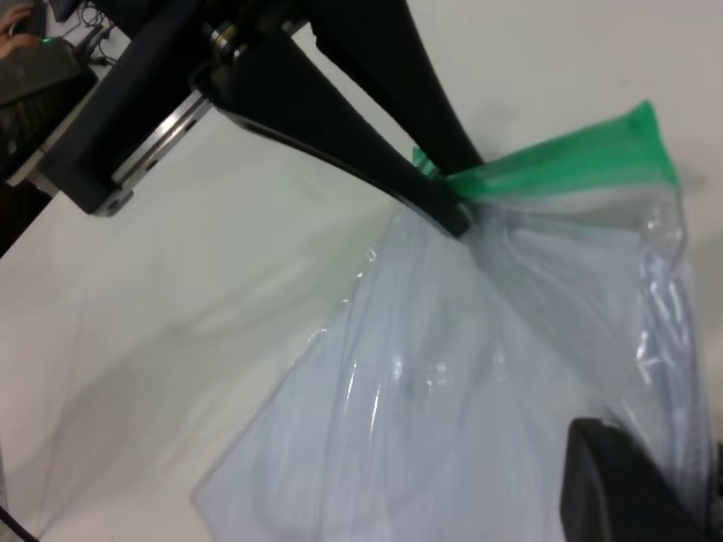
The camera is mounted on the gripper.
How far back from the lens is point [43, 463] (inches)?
19.6 in.
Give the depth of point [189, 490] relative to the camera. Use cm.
38.9 cm.
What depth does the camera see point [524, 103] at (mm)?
386 mm.
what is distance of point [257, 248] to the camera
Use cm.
47.4 cm.
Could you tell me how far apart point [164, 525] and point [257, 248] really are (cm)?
18.2 cm.
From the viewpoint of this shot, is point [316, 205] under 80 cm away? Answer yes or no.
Yes.
